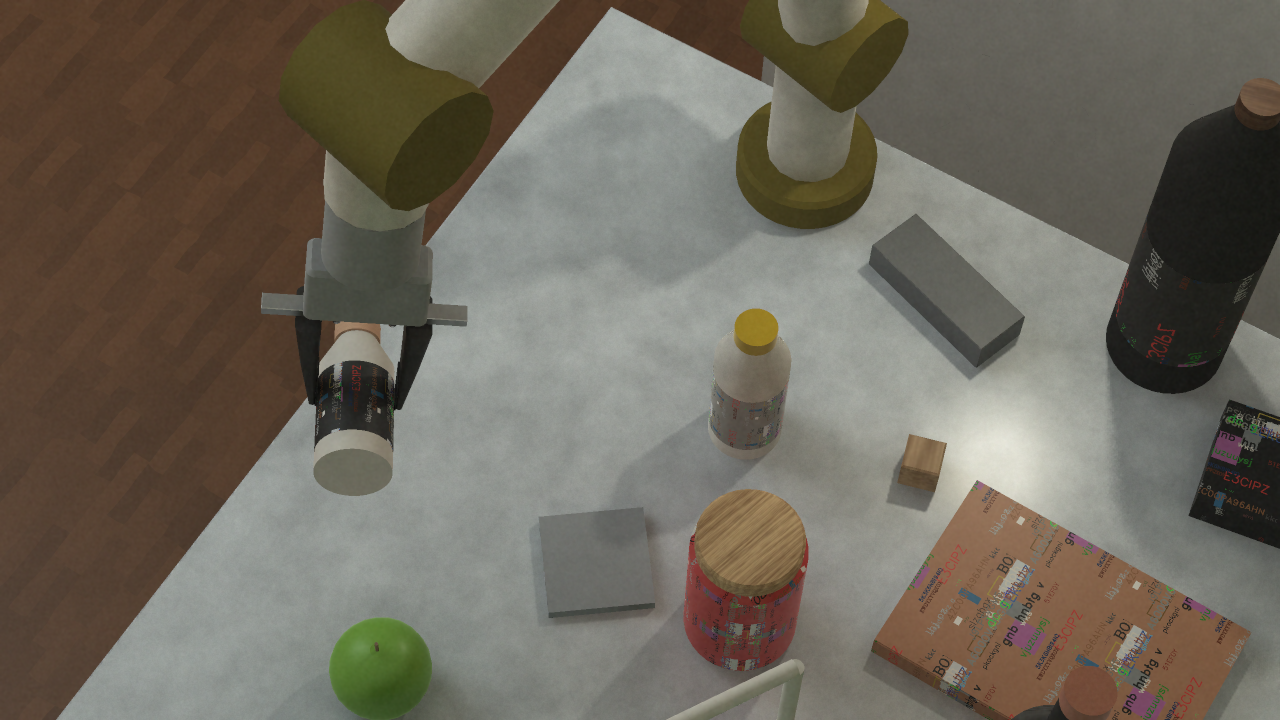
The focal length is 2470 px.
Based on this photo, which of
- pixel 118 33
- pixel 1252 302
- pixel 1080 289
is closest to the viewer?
pixel 1080 289

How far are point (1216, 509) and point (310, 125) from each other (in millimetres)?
743

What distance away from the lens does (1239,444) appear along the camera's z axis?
1.774 m

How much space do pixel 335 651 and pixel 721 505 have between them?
0.916 ft

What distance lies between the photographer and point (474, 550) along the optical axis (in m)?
1.750

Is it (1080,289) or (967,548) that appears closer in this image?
(967,548)

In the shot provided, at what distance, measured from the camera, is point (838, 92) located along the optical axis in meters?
1.733

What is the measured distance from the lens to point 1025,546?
5.708ft

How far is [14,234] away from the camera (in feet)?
8.597

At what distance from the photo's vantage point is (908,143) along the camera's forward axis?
249.6 cm

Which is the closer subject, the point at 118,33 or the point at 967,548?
the point at 967,548

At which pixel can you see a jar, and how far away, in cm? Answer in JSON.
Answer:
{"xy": [745, 579], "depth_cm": 159.4}

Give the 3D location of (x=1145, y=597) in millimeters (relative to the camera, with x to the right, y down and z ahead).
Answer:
(353, 166, 1722)

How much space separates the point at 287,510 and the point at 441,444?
12.1cm

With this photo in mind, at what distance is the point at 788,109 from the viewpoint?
1.804 meters

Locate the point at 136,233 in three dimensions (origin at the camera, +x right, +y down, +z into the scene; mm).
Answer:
(-536, -135, 2624)

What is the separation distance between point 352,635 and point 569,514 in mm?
191

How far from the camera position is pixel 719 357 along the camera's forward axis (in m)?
1.711

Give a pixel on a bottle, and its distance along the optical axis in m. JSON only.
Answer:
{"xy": [1201, 246], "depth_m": 1.658}
